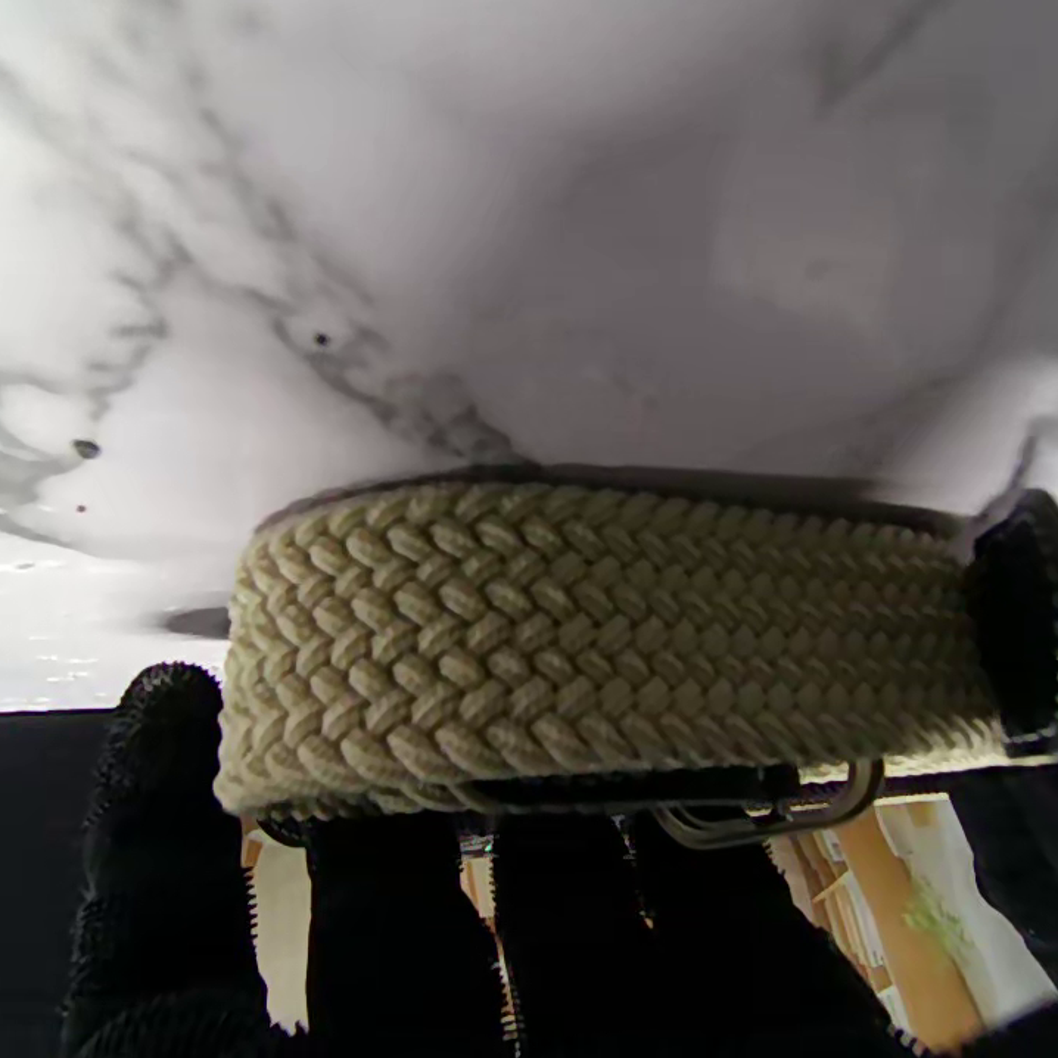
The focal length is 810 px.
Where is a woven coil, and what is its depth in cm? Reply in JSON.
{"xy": [497, 628], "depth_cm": 7.3}
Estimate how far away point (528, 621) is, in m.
0.07
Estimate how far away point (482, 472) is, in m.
0.09
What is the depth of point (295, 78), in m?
0.04
